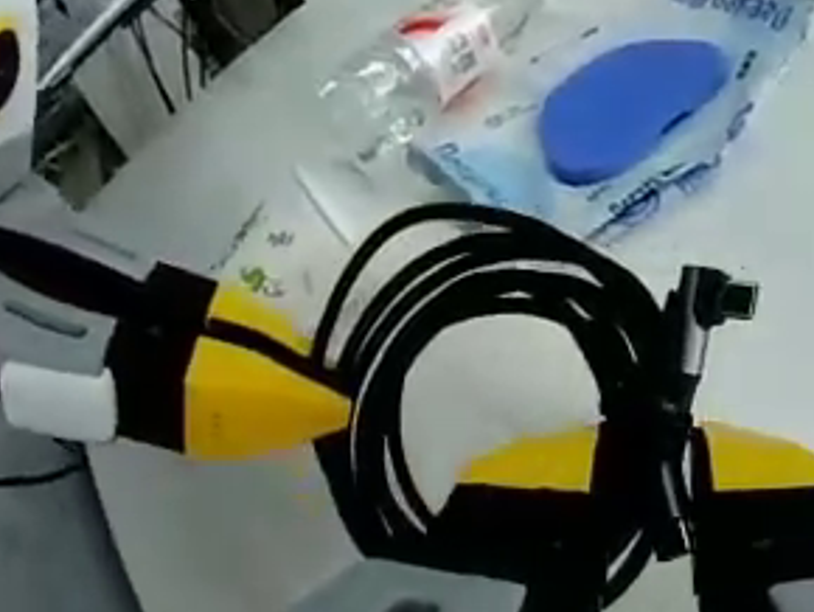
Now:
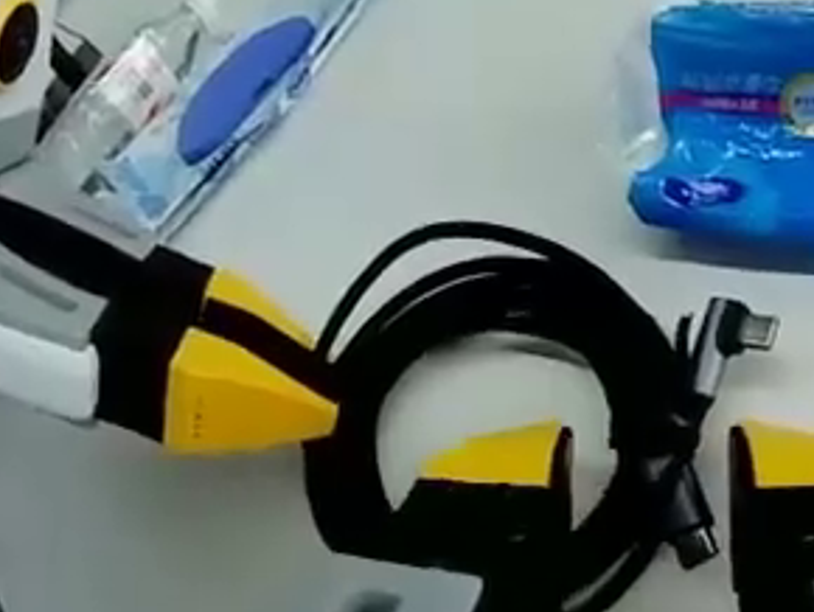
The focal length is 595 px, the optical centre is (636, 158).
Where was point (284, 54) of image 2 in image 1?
[698, 85]
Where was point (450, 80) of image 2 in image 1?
out of view
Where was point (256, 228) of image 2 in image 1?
hidden
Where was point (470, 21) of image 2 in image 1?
out of view
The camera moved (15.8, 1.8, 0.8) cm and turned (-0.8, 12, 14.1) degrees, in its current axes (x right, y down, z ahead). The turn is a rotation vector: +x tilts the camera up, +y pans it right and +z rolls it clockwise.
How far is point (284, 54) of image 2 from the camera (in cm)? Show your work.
Same point in image 1: (698, 85)
Lens distortion: too large to triangulate
Estimated depth ~ 28.9 cm
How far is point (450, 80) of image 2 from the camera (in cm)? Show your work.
Same point in image 1: out of view, so can't triangulate
Estimated depth ~ 24.3 cm
